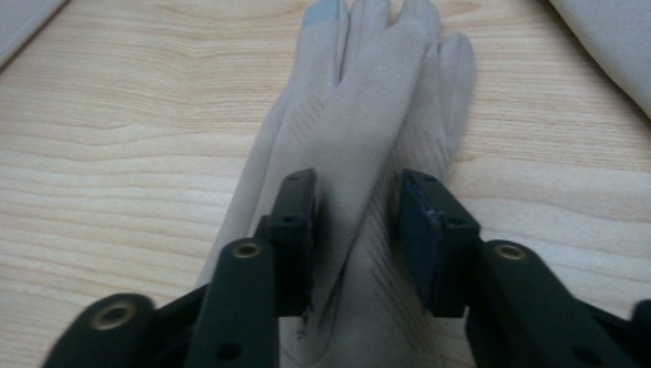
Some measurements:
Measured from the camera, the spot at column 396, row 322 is 7.9 cm away.
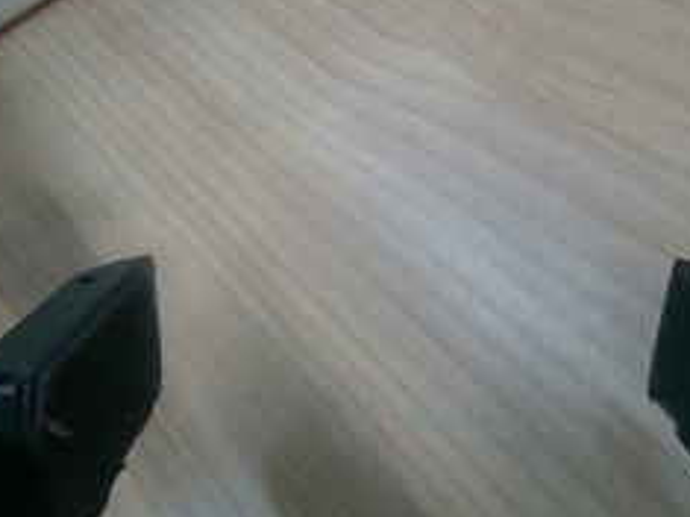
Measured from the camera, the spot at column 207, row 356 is 13.4 cm away.
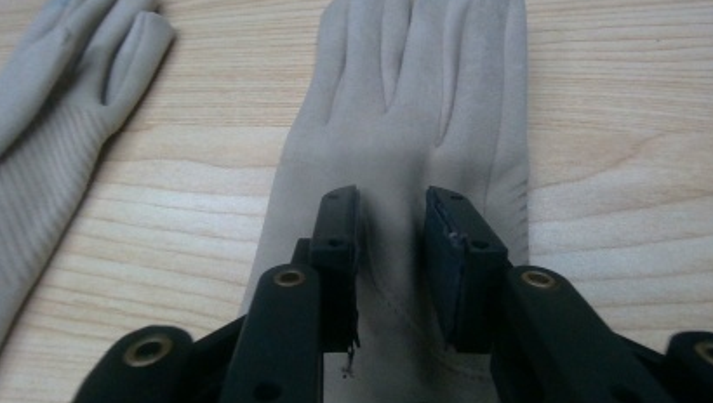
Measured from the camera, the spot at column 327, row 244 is 7.4 cm away.
